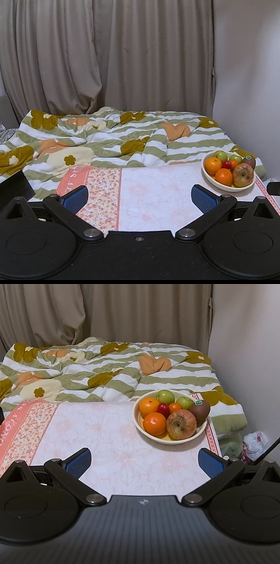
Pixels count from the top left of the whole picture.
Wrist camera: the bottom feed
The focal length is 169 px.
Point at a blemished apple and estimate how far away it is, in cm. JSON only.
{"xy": [181, 424], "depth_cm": 37.3}
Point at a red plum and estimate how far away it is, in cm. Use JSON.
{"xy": [163, 408], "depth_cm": 42.3}
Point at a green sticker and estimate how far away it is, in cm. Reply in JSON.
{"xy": [198, 403], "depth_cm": 41.6}
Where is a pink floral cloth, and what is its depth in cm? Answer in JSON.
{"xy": [100, 433], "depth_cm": 43.1}
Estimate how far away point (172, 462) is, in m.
0.369
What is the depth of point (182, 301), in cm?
124.0
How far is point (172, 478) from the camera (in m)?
0.339
